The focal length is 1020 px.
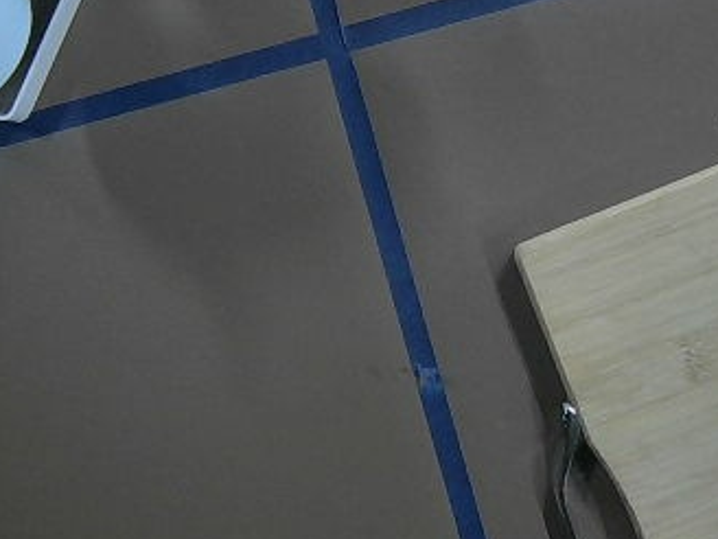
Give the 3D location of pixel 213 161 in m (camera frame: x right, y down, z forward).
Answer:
(-0.056, -0.042, 0.403)

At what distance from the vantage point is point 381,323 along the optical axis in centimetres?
40.0

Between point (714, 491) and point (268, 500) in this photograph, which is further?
point (268, 500)

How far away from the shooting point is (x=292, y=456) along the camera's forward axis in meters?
0.406

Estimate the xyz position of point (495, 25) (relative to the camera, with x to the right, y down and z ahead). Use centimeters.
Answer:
(5.3, -9.5, 39.0)

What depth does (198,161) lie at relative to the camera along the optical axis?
15.88 inches

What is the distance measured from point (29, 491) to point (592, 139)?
25.9 centimetres

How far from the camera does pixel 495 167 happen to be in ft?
1.289

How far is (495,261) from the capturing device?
395 millimetres

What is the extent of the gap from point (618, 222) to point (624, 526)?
0.120 m

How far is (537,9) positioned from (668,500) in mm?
196

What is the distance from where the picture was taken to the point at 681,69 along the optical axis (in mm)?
384

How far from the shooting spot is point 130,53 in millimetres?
403

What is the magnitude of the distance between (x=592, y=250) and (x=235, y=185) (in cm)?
14.0

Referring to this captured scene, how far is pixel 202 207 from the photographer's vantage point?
404 millimetres

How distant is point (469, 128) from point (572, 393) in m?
0.110

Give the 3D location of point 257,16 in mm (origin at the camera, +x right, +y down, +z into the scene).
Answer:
(-39, -98, 398)

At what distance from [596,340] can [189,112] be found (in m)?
0.180

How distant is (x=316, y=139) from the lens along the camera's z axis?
0.399 metres

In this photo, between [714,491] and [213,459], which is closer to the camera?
[714,491]
